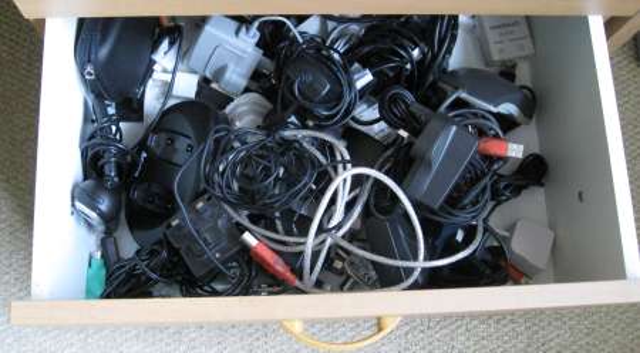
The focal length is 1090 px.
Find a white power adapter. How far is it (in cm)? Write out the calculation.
Position in the image: (226, 53)
Opposite edges: (216, 16), (236, 94)
Size in the image = √((236 - 216)² + (94 - 16)²) = 81 px
Physical size ≈ 7.5 cm
Distance = focal length × physical size / size in the image = 1090 × 7.5 / 81 = 100.9 cm
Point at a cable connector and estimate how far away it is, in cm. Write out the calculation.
Position in the image: (269, 259)
Opposite edges: (242, 235), (295, 283)
Size in the image = √((295 - 242)² + (283 - 235)²) = 72 px
Physical size ≈ 6.2 cm
Distance = focal length × physical size / size in the image = 1090 × 6.2 / 72 = 93.9 cm
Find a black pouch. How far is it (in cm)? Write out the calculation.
Position in the image: (115, 61)
Opposite edges: (115, 19), (121, 120)
Size in the image = √((121 - 115)² + (120 - 19)²) = 101 px
Physical size ≈ 9.2 cm
Distance = focal length × physical size / size in the image = 1090 × 9.2 / 101 = 99.3 cm
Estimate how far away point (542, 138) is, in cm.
104.6
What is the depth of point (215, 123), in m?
0.98
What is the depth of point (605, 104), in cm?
92.6
